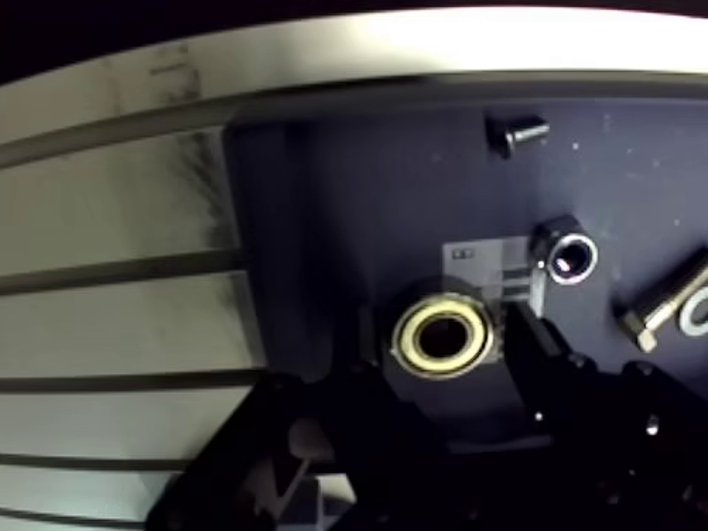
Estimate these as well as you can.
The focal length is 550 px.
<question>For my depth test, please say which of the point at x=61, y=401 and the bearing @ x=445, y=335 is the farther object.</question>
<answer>The point at x=61, y=401, it's more distant.</answer>
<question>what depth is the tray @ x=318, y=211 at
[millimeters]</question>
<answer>About 164 millimeters.</answer>
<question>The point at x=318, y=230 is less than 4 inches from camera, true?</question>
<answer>no</answer>
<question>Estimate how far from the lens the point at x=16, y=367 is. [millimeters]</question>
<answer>The camera is 199 millimeters from the point at x=16, y=367.</answer>
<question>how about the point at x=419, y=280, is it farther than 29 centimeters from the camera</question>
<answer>no</answer>
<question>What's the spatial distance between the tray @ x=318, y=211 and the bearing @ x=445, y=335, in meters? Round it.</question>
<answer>My estimate is 0.06 meters.</answer>
